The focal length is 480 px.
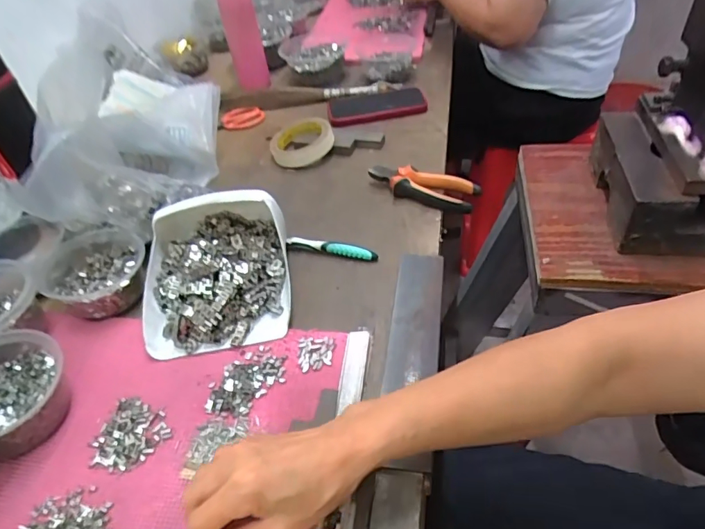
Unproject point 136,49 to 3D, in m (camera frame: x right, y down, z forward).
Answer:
(-0.404, -0.401, 0.893)

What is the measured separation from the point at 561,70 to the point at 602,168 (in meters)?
0.531

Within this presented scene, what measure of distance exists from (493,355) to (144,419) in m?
0.311

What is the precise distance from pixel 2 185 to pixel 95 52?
14.33 inches

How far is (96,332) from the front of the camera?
511mm

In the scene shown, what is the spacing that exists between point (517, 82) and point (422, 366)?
0.885 m

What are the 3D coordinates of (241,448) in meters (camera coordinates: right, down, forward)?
(-0.074, 0.122, 0.318)

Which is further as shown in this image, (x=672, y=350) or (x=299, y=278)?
(x=299, y=278)

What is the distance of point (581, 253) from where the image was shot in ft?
1.926

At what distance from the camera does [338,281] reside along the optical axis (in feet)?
1.795

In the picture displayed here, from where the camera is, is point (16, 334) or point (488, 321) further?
point (488, 321)

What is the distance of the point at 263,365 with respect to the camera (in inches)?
17.98

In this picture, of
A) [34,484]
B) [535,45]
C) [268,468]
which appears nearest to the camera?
[268,468]

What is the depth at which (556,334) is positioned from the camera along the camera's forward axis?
1.217 ft

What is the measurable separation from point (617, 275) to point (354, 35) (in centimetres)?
82.0

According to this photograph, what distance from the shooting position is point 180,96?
73.3 centimetres

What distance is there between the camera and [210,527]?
0.304 m

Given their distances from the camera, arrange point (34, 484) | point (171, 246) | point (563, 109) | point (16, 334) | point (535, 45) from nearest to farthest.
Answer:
point (34, 484) < point (16, 334) < point (171, 246) < point (535, 45) < point (563, 109)

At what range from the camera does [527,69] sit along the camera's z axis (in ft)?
3.471

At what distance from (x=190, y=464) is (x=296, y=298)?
0.193 meters

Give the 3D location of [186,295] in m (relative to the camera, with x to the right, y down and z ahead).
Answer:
(-0.171, 0.032, 0.492)

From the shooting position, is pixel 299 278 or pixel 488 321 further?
pixel 488 321

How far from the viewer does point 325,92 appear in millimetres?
874
